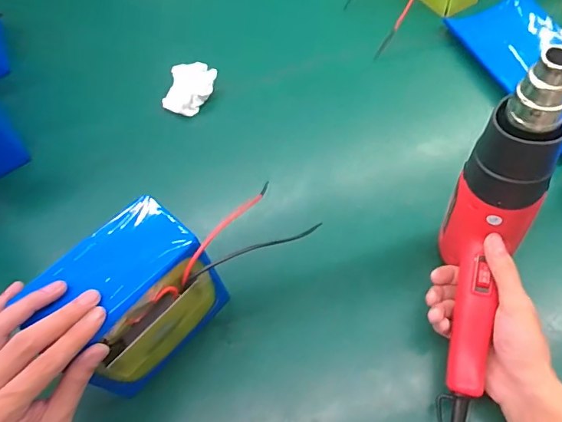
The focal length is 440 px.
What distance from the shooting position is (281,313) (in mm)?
492

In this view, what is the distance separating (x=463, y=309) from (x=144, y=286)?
0.904 feet

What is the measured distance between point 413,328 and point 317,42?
0.46 metres

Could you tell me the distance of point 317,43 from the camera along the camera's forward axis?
69.5 cm

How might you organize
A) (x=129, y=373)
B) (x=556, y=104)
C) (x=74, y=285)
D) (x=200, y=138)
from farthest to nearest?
(x=200, y=138)
(x=129, y=373)
(x=74, y=285)
(x=556, y=104)

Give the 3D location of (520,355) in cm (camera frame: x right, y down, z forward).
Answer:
(19.9, 12.0, 35.5)

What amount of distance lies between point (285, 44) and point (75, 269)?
498mm

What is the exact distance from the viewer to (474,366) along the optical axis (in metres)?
0.37

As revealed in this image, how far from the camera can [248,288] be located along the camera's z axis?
0.50m

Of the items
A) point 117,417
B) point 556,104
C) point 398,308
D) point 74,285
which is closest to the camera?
point 556,104

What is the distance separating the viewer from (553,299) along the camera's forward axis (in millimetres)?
516

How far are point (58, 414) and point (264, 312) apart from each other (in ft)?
0.72

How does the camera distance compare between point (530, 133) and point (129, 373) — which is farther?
point (129, 373)

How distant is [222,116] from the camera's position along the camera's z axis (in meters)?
0.65

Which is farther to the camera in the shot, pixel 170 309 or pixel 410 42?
pixel 410 42

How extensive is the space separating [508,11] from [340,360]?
59.9 cm

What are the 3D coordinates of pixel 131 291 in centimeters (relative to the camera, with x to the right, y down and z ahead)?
(-11.6, 6.3, 35.2)

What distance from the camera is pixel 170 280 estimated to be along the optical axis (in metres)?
0.38

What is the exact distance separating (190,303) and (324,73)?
1.395ft

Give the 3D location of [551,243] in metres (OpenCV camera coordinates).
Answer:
(0.333, 0.040, 0.525)

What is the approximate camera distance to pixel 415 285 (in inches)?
18.96

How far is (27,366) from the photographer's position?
1.033 feet

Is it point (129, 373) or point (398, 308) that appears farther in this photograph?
point (398, 308)
